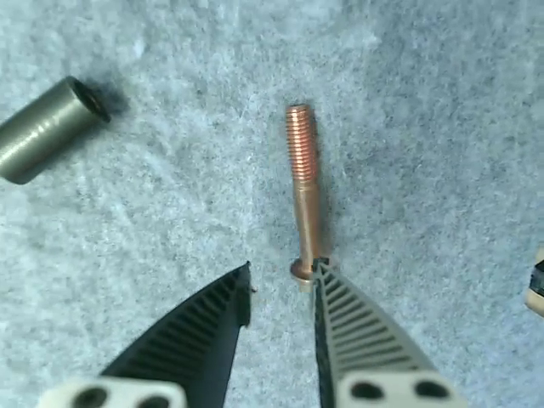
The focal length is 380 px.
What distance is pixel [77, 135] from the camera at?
approximately 120 millimeters

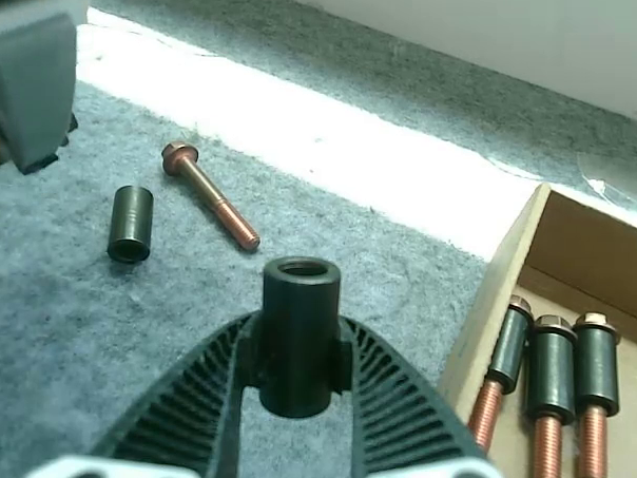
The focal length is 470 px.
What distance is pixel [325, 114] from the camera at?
approximately 324 millimeters

